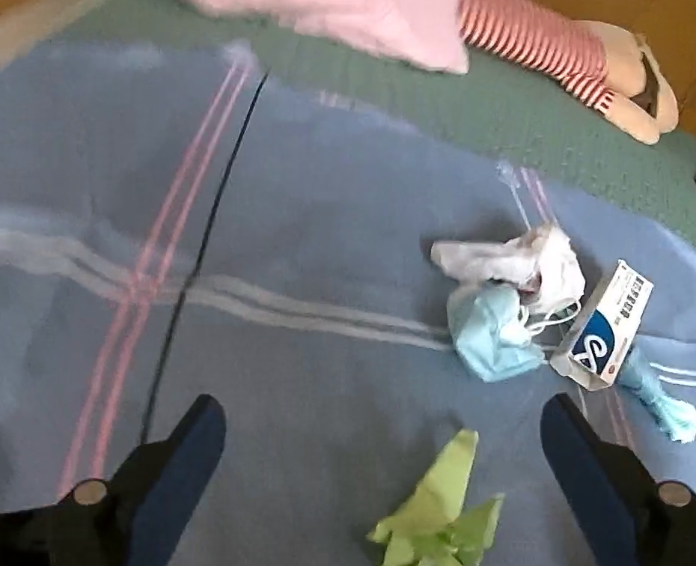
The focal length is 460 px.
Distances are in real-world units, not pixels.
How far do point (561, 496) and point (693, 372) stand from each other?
10.00 inches

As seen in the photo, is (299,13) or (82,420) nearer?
(82,420)

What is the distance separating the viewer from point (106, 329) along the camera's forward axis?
0.232 metres

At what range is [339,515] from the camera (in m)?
0.211

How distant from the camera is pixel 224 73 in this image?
1.378 feet

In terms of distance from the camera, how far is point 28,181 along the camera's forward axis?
0.275 meters

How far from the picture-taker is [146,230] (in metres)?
0.286

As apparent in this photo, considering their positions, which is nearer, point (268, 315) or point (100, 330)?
point (100, 330)

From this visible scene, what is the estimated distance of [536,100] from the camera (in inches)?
29.19

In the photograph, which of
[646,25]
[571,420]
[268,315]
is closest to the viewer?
[571,420]

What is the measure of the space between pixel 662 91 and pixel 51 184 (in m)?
1.189

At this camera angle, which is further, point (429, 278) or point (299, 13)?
point (299, 13)

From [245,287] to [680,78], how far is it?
1599mm

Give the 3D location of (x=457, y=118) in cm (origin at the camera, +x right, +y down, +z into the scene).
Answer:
(14.1, -21.5, 56.1)

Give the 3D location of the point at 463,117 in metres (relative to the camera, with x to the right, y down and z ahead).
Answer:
(0.150, -0.218, 0.566)

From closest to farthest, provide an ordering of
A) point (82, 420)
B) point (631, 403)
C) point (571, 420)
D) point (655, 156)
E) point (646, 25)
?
point (571, 420) → point (82, 420) → point (631, 403) → point (655, 156) → point (646, 25)

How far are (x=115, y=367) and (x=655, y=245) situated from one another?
617 millimetres

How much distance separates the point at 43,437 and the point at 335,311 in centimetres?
19.2

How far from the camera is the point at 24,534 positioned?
0.061 meters

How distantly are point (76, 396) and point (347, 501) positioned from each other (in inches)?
5.90

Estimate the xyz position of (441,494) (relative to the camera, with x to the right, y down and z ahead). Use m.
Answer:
(0.047, 0.111, 0.220)

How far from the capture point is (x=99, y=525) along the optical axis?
0.064 m

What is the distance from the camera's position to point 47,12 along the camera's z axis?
0.455m
